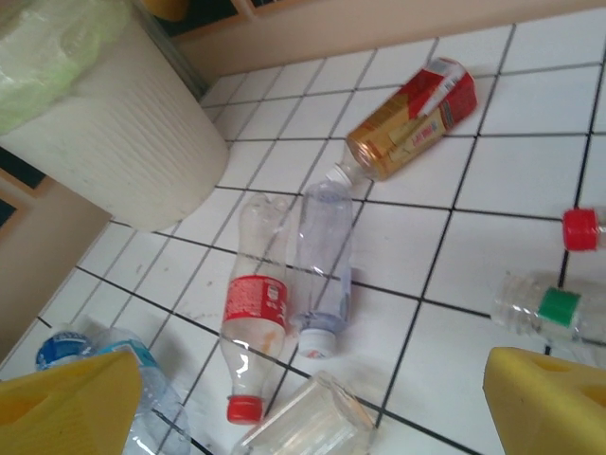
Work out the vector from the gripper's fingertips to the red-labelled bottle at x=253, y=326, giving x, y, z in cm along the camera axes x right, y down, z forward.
(-4.7, 5.2, 24.8)

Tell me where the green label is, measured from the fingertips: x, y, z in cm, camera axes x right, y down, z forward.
(16.4, 1.2, 14.7)

